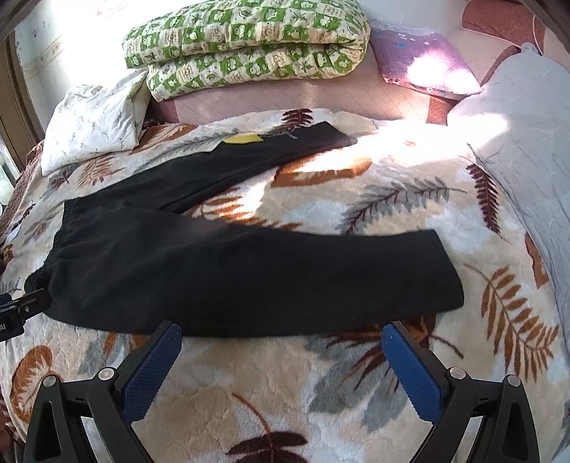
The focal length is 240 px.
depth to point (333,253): 0.221 m.
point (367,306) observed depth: 0.182 m.
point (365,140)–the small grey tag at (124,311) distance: Small grey tag not visible.
